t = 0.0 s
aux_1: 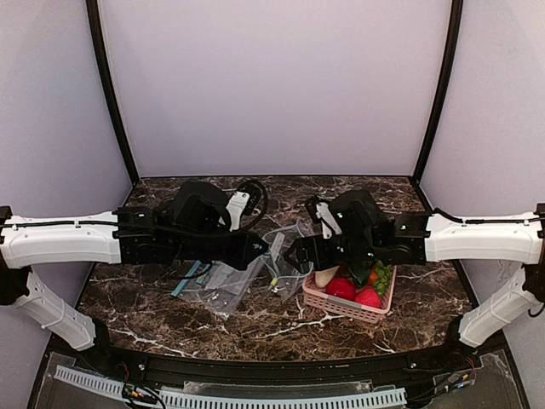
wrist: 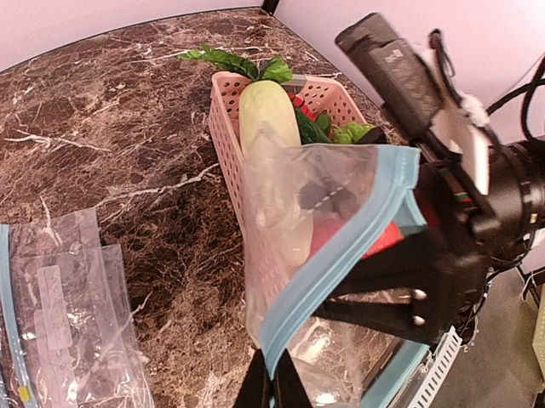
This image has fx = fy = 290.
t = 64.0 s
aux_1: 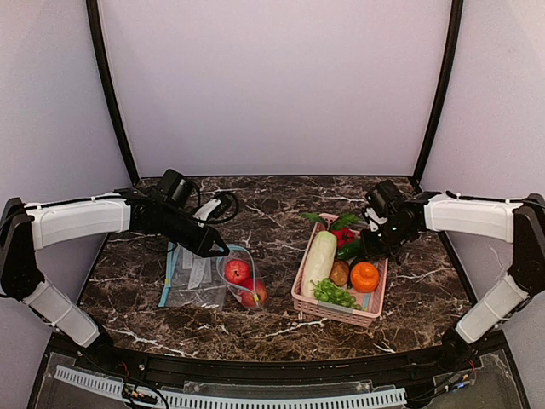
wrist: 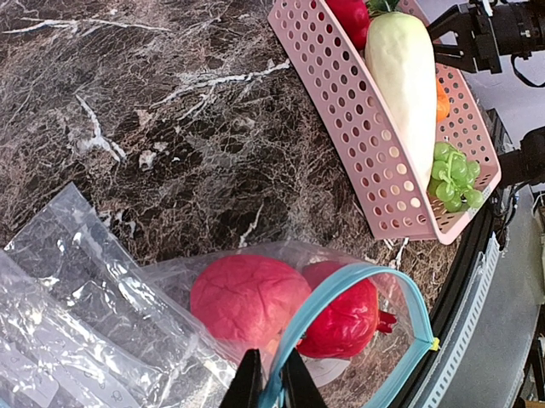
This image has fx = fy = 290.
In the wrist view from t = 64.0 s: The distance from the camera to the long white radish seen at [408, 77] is 190 millimeters.
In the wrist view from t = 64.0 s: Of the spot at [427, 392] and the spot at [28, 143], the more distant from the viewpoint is the spot at [427, 392].
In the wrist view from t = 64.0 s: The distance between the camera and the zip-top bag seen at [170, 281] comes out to 196 millimeters.
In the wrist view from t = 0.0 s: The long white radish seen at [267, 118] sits 278 millimeters from the camera.
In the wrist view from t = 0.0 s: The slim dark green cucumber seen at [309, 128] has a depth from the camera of 332 millimeters.
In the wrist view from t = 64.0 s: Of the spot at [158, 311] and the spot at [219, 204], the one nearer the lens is the spot at [158, 311].
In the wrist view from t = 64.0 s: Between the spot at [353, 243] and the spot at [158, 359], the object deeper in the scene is the spot at [353, 243].
